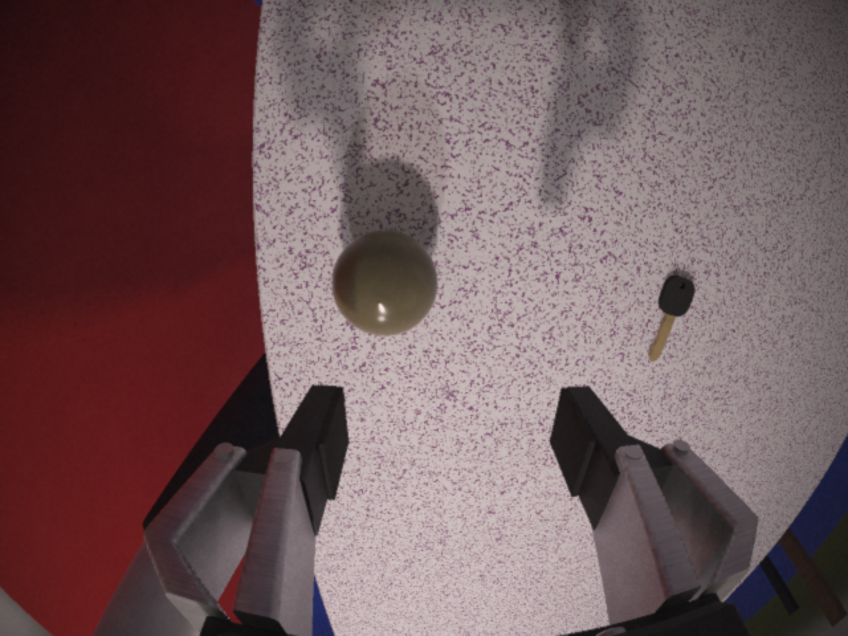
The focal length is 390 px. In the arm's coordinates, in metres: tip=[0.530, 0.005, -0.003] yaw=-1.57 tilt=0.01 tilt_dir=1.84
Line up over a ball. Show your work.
Ball: pixel (384, 282)
Going straight down, the gripper lands at: (443, 324)
Gap right in the image ~ -0.023 m
Gap up in the image ~ 0.033 m
Image right, in the arm's axes = (cos(yaw), sin(yaw)) = (cos(-1.57), sin(-1.57)) = (0.001, -1.000)
Image up, in the arm's axes = (-sin(yaw), cos(yaw)) = (1.000, 0.001)
Move = gap right * image right + gap up * image up = -0.023 * (0.001, -1.000) + 0.033 * (1.000, 0.001) = (0.033, 0.023) m
Goal = tip + move = (0.530, 0.005) + (0.033, 0.023) = (0.563, 0.028) m
Distance to move = sqrt(0.033**2 + 0.023**2) = 0.040 m
Lined up before the move (within 0.02 m)? 0.040 >= 0.02, so no
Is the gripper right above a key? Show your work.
Key: pixel (672, 308)
Going straight down, the gripper lands at: (443, 324)
Gap right in the image ~ 0.122 m
Gap up in the image ~ 0.012 m
Image right, in the arm's axes = (cos(yaw), sin(yaw)) = (cos(-1.57), sin(-1.57)) = (0.001, -1.000)
Image up, in the arm's axes = (-sin(yaw), cos(yaw)) = (1.000, 0.001)
Move = gap right * image right + gap up * image up = 0.122 * (0.001, -1.000) + 0.012 * (1.000, 0.001) = (0.012, -0.122) m
Goal = tip + move = (0.530, 0.005) + (0.012, -0.122) = (0.542, -0.117) m
Distance to move = sqrt(0.012**2 + (-0.122)**2) = 0.123 m
Lined up (within 0.02 m)? 0.123 >= 0.02, so no
